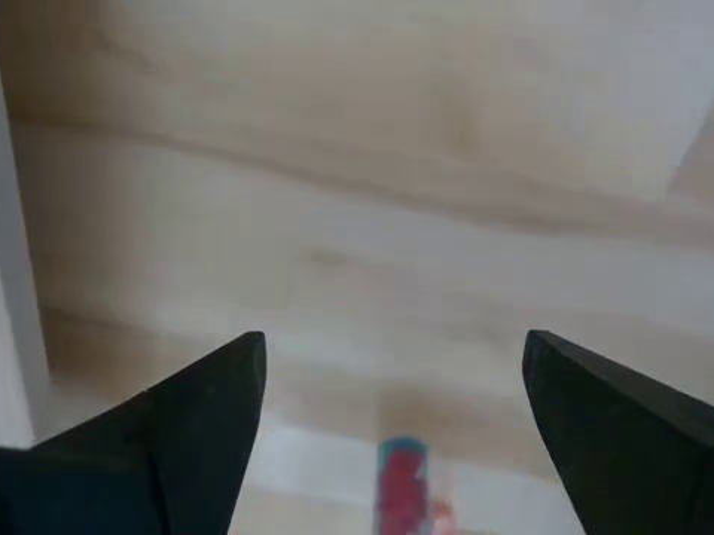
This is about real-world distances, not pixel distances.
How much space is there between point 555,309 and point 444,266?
0.141 feet

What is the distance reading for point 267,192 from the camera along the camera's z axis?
0.157 m

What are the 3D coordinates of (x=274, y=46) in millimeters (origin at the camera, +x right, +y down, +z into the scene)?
(-23, -63, 136)

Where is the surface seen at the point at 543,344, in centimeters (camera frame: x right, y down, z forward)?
(3.8, 1.5, 9.7)

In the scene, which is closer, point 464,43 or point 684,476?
point 684,476

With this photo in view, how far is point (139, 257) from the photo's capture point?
17.4 cm

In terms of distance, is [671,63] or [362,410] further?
[362,410]

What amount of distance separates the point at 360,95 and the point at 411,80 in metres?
0.015

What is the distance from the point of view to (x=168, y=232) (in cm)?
16.8

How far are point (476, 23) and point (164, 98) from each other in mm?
93

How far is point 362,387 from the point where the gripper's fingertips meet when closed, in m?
0.090

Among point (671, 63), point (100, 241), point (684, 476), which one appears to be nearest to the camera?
point (684, 476)

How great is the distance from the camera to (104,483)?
0.162 feet

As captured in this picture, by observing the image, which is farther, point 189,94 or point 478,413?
point 478,413

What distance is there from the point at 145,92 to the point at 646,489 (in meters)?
0.156

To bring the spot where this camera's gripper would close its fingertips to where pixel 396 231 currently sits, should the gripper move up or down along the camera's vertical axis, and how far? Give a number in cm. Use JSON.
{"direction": "up", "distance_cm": 3.1}

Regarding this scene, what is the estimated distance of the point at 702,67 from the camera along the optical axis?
0.130 metres

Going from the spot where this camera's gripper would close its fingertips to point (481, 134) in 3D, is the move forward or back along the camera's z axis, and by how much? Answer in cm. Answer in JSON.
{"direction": "forward", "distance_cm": 3.4}

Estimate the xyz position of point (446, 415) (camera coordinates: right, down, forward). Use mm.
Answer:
(37, 61, 198)

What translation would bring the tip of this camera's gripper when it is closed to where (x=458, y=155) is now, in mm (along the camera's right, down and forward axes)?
(22, -53, 38)

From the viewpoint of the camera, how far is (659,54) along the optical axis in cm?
12.9

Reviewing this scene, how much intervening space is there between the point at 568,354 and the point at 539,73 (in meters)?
0.083

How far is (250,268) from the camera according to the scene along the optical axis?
0.172m

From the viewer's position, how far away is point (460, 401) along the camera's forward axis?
19.4cm

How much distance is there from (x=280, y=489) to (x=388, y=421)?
2.82 inches

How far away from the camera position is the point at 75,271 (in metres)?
0.178

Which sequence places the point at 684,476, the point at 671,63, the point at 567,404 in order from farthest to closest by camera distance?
the point at 671,63 → the point at 567,404 → the point at 684,476
